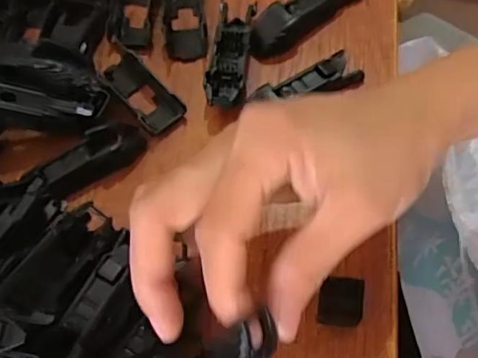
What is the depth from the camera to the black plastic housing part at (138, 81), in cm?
29.1
